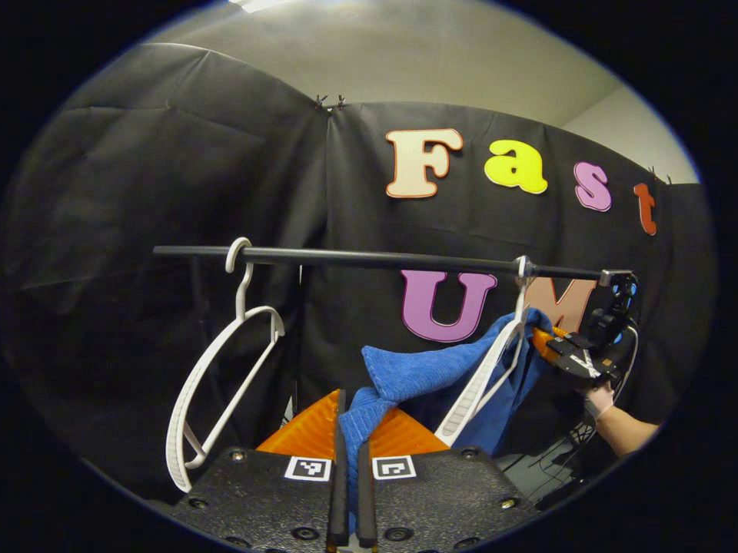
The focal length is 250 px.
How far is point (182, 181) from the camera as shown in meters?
0.369

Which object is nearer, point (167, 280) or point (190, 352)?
point (167, 280)

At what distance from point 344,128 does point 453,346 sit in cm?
101.5

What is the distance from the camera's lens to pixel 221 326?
0.521 meters

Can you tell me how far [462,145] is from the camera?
2.282 ft

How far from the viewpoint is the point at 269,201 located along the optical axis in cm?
64.5

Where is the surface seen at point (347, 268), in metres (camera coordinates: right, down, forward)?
(-0.073, -0.032, 0.844)

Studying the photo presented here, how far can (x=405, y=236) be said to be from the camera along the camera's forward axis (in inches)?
30.87

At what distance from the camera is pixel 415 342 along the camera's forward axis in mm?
809

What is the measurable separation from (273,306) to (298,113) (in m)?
0.778

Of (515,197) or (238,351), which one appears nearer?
(238,351)

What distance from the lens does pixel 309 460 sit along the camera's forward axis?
6.1 cm

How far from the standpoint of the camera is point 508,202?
0.666 m

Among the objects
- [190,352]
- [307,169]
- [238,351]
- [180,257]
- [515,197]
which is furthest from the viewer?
[307,169]

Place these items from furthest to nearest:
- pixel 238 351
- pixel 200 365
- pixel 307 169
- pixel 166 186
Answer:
pixel 307 169 → pixel 238 351 → pixel 166 186 → pixel 200 365

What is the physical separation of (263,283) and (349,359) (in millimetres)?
461

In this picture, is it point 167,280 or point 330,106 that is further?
point 330,106

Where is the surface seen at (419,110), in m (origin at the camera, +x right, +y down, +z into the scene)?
(0.207, -0.723, 0.727)

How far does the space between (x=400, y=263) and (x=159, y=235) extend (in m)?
0.456

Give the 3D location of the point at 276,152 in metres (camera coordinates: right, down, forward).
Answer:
(-0.275, -0.433, 0.625)

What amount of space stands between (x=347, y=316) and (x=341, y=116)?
0.927 m

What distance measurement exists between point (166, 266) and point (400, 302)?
68.3cm

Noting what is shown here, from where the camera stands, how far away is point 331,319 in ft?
2.894
